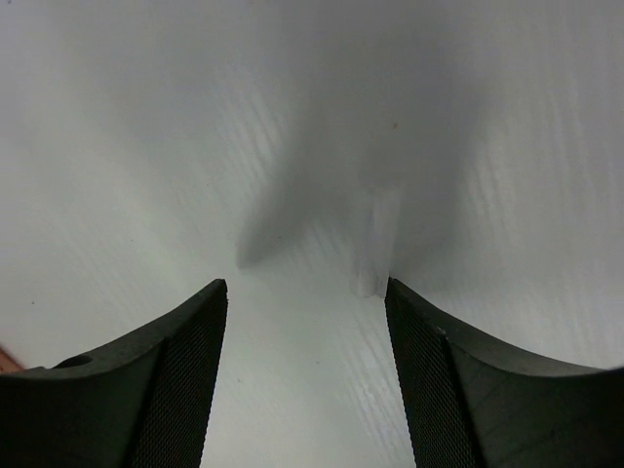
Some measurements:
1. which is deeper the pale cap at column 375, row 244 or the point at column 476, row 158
Looks like the pale cap at column 375, row 244.
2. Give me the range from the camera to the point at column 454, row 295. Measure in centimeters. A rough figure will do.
15 cm from the camera.
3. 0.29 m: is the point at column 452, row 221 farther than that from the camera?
No
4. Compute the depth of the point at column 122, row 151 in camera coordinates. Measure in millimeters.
Roughly 143 mm from the viewpoint.
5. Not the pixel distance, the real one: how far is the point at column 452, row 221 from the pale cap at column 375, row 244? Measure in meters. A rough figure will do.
Around 0.03 m, point to point.
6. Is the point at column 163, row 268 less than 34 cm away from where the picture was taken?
Yes
